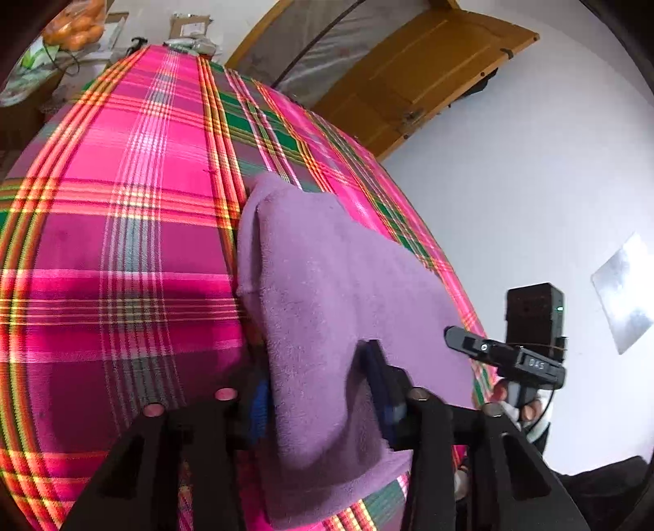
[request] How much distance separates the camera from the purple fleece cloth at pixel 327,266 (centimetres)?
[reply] 13.6
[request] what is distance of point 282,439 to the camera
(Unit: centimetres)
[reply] 8.4
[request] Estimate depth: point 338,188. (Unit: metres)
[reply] 0.326
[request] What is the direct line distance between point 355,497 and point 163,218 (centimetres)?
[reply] 18.6
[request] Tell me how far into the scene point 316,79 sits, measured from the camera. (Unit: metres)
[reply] 1.511
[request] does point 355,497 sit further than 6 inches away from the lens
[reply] no
